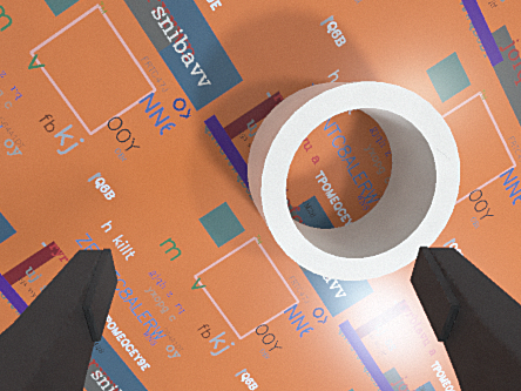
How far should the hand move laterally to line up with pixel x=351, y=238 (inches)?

Close to 2.4 inches right.

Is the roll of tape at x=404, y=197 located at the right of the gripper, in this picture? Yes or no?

yes

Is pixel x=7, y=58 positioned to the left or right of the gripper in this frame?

Left, that's it.

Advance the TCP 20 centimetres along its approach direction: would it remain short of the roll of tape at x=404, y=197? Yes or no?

no

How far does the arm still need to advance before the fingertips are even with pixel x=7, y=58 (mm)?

Roughly 140 millimetres.

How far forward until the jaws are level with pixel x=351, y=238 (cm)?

10.3 centimetres or so.

